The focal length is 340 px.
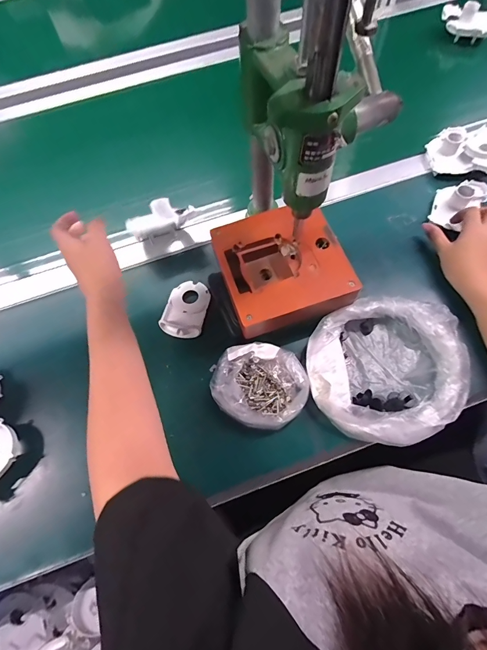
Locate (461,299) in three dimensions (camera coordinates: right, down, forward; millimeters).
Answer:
(291, -35, 448)

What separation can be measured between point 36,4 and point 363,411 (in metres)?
1.363

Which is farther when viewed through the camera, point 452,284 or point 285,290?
point 452,284

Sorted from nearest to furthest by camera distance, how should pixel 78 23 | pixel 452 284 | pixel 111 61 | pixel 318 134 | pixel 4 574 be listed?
pixel 318 134, pixel 4 574, pixel 452 284, pixel 111 61, pixel 78 23

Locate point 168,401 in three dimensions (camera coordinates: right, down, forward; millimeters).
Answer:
(-96, 98, 430)

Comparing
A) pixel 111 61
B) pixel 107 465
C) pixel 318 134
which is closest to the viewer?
pixel 318 134

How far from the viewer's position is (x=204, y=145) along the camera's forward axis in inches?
33.11

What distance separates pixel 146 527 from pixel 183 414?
183mm

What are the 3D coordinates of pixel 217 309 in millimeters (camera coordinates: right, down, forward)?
(-37, -22, 465)

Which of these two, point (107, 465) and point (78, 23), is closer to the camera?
point (107, 465)

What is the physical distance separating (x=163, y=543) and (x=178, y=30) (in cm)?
135.0

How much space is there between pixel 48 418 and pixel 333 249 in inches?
16.92

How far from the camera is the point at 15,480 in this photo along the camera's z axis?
407mm

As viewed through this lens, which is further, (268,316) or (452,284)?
(452,284)

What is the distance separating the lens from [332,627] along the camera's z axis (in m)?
0.183

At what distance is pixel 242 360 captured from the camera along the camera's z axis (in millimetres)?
418

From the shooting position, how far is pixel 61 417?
447 millimetres

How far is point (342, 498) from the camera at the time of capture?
0.967ft

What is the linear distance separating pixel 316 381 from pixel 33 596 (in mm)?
497

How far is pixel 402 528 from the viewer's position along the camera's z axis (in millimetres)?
257

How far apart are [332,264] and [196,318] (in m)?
0.194

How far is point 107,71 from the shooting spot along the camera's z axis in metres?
0.719

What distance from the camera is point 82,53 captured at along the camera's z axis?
1.067 meters
